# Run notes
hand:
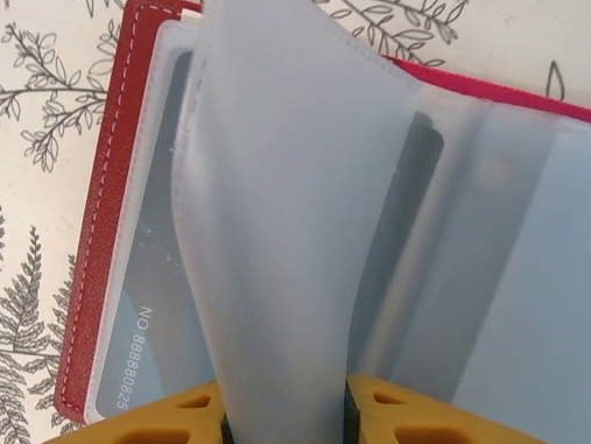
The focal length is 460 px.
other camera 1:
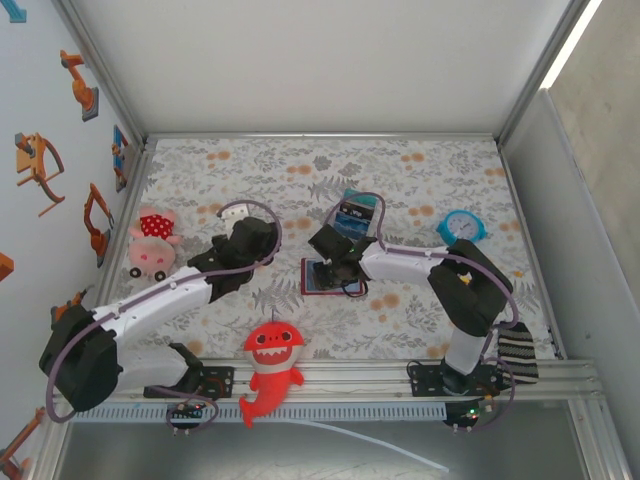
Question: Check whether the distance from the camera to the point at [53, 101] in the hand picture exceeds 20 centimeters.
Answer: no

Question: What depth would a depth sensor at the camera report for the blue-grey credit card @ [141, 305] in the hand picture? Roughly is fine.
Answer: 11 centimeters

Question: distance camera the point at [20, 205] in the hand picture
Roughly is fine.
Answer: 12 centimeters

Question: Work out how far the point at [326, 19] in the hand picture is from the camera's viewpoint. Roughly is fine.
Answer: 9 centimeters

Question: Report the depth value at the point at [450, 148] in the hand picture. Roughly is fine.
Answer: 9 centimeters

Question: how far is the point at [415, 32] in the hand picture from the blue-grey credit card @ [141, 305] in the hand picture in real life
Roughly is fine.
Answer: 9 centimeters

